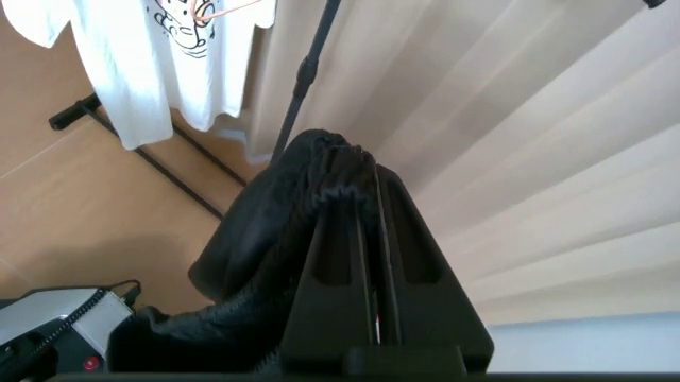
Is the point at 385,23 or is the point at 190,120 the farther one from the camera?
Answer:
point at 190,120
The point at 526,184 and the point at 18,274: which is further from the camera?
Answer:
point at 18,274
How far from the point at 18,274 is the point at 125,167, in centimeters? Digits only.
Answer:
44.3
How far does the camera sit from the point at 234,138, in centimeters? Digits only.
Answer:
143.0
Depth to the point at 125,167, please. Give it in centimeters. Digits only.
Answer:
124.1
If I'm looking through this camera, how far away is the point at 63,242, in centimeters? Digits only.
Answer:
108.2
